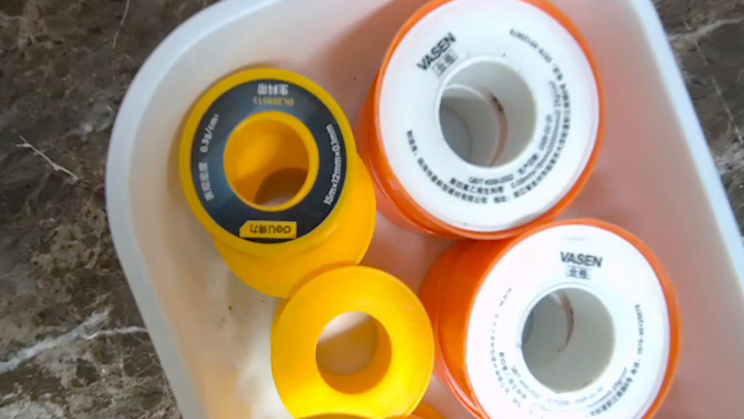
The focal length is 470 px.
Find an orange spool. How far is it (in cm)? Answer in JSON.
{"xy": [501, 53], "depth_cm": 14.5}
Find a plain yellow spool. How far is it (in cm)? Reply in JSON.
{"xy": [383, 389], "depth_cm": 16.5}
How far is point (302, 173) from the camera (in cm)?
15.6
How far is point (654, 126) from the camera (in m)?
0.144
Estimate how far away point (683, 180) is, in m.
0.141
